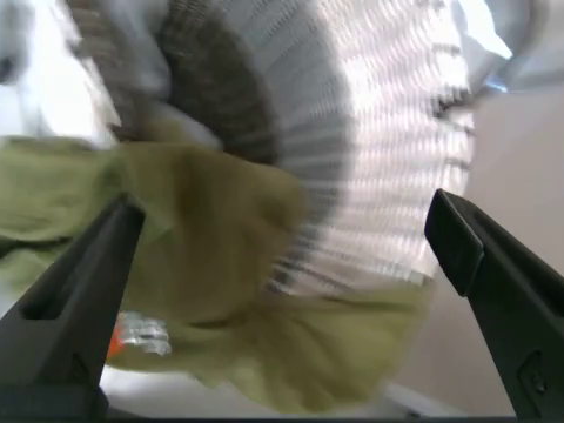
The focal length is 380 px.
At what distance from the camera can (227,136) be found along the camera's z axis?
0.653 meters

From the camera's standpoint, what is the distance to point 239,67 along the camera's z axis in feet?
1.885

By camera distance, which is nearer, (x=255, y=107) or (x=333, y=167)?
(x=333, y=167)

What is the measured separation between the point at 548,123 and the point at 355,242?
0.793m

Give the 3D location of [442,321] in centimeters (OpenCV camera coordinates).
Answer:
(35.0, 24.1, 84.9)

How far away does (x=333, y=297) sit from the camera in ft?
1.033

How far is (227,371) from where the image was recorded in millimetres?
217

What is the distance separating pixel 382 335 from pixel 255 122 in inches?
16.12

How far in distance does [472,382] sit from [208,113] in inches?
28.43

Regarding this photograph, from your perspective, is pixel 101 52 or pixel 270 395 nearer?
pixel 101 52

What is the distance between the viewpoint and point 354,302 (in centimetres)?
30.9

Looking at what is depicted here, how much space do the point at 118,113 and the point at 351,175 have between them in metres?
0.313

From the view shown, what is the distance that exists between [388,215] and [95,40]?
297mm

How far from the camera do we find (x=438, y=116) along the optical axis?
0.356m

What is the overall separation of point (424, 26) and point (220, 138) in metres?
0.400

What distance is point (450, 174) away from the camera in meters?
0.343

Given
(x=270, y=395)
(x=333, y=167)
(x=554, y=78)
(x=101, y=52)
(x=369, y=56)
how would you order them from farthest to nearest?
1. (x=554, y=78)
2. (x=333, y=167)
3. (x=369, y=56)
4. (x=270, y=395)
5. (x=101, y=52)

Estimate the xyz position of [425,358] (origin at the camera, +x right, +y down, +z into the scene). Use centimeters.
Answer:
(31.1, 32.0, 83.7)

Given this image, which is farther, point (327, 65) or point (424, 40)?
point (327, 65)

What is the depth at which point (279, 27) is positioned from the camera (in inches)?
19.14

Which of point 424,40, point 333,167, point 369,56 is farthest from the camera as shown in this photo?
point 333,167

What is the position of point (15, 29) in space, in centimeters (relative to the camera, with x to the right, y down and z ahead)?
(-12.3, -8.4, 16.5)

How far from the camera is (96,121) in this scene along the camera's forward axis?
7.02 inches
